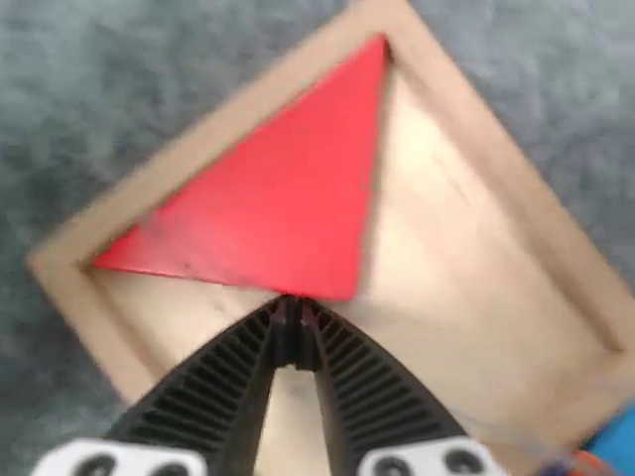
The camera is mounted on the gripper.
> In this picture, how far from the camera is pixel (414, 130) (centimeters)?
approx. 12.5 centimeters
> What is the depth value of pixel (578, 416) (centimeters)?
approx. 11.4 centimeters
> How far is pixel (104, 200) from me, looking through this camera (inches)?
approx. 4.8 inches
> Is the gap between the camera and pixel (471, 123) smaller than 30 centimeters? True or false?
true
